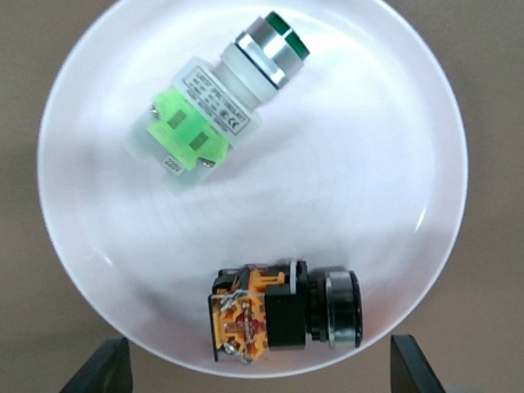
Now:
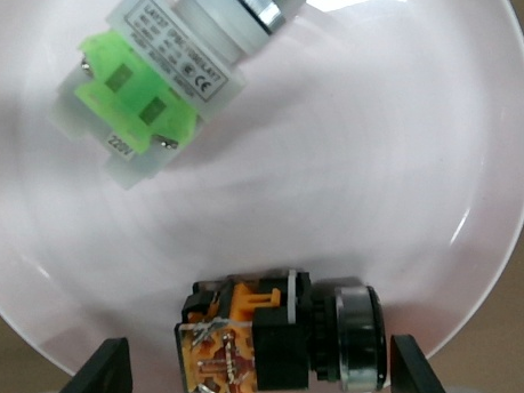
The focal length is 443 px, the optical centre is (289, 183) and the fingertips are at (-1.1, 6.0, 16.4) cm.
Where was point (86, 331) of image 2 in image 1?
[138, 308]
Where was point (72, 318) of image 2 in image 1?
[128, 297]
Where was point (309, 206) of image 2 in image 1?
[307, 210]
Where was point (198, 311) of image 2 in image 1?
[223, 287]
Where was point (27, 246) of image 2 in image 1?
[98, 239]
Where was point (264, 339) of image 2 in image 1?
[273, 305]
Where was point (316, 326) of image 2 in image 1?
[311, 298]
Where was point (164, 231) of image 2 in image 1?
[198, 230]
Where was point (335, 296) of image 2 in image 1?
[325, 278]
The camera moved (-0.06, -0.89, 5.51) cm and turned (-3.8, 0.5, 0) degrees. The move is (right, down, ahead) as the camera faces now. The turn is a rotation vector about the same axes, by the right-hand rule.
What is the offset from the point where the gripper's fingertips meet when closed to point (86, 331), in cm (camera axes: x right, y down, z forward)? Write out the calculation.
Match in image 1: (138, 308)
Lens distortion: small
Without the rotation = (138, 308) rotated by (3.8, -0.5, 0) degrees = (136, 277)
Shift in y = 277 - 331 = -54 px
Pixels from centre = 277 - 183 = 94 px
Depth = (focal length · move down - pixels from centre · move ahead) / shift = (443 · (-0.89) - 94 · 5.51) / (-54) = (-394.27 - 517.94) / (-54) = -912.21 / (-54) = 16.9 cm
Right of the camera = (x - centre x) · depth / focal length = (86 - 289) · 16.9 / 443 = -7.7 cm
Down from the camera = (y - centre y) · depth / focal length = (331 - 183) · 16.9 / 443 = 5.6 cm
Offset = (right, down, depth) - fingertips = (-7.7, 5.6, 16.9) - (-1.1, 6.0, 16.4) = (-6.6, -0.4, 0.5) cm
Would the fingertips close on that exact spot? no
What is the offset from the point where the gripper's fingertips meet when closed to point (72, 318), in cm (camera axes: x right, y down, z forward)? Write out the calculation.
Match in image 1: (128, 297)
Lens distortion: small
Without the rotation = (128, 297) rotated by (3.8, -0.5, 0) degrees = (126, 266)
Shift in x = 126 - 72 = 54 px
Pixels from centre = 126 - 289 = -163 px
Depth = (focal length · move right - pixels from centre · move ahead) / shift = (443 · (-0.06) - (-163) · 5.51) / 54 = (-26.58 - (-898.13)) / 54 = 871.55 / 54 = 16.1 cm
Right of the camera = (x - centre x) · depth / focal length = (72 - 289) · 16.1 / 443 = -7.9 cm
Down from the camera = (y - centre y) · depth / focal length = (318 - 183) · 16.1 / 443 = 4.9 cm
Offset = (right, down, depth) - fingertips = (-7.9, 4.9, 16.1) - (-1.1, 6.0, 16.4) = (-6.8, -1.1, -0.3) cm
Would the fingertips close on that exact spot? no
